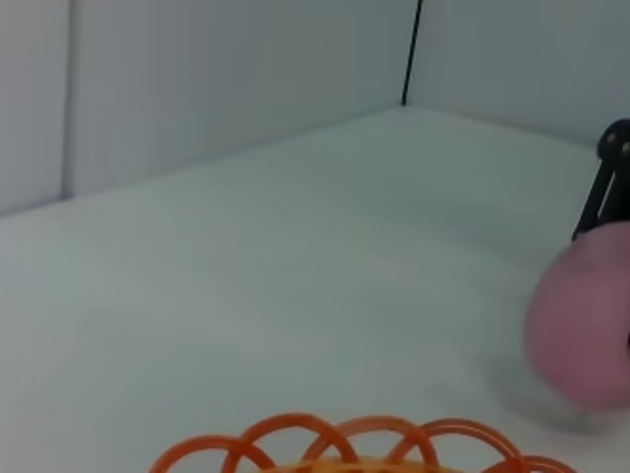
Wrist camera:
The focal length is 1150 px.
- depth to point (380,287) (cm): 53.5
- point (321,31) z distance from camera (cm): 74.7
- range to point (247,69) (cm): 69.1
